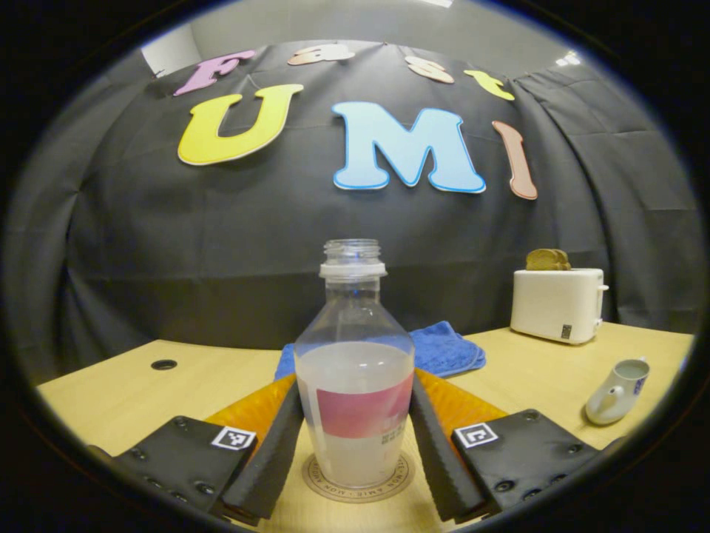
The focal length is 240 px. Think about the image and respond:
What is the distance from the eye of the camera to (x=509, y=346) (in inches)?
16.08

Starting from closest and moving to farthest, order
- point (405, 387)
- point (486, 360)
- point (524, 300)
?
1. point (405, 387)
2. point (486, 360)
3. point (524, 300)

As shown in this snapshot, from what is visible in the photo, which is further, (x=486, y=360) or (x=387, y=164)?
(x=387, y=164)

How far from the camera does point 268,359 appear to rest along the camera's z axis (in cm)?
42.1

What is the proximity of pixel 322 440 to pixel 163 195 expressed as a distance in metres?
0.623

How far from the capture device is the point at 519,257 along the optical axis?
53.8 centimetres

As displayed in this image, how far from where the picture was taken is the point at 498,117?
56.8cm

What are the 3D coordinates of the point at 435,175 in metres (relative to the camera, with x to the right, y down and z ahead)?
(0.188, -0.241, 0.491)

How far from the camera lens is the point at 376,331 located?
0.104 metres

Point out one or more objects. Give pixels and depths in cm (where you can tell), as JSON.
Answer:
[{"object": "pink label", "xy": [359, 414], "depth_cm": 9.0}, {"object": "round brown coaster", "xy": [356, 494]}]

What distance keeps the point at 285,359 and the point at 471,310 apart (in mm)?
429

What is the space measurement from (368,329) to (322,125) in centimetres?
55.9

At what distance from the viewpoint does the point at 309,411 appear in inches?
3.94

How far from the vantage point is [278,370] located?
0.336 meters

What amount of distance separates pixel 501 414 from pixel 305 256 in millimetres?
427

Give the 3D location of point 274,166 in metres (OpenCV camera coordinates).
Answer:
(-0.172, -0.248, 0.449)

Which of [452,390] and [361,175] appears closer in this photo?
[452,390]

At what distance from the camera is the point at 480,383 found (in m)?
0.287
